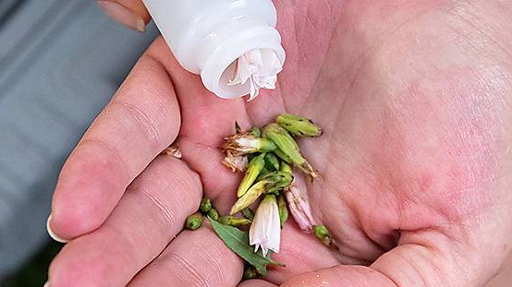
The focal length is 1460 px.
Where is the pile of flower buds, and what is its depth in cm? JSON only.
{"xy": [265, 190], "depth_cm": 40.5}
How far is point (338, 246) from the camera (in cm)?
41.1
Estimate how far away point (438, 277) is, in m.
0.38
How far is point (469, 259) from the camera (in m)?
0.39
